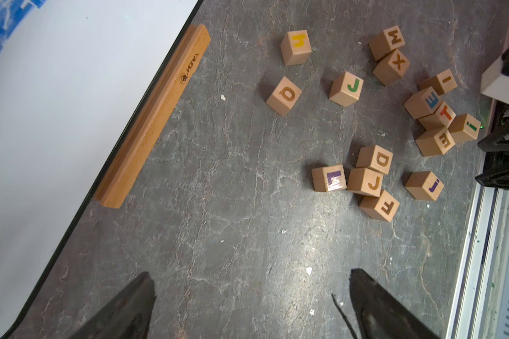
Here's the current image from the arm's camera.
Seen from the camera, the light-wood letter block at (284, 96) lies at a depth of 10.4 inches.
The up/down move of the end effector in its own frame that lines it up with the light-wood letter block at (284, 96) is 1.4 inches up.
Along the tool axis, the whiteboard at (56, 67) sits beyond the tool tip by 3.4 inches.
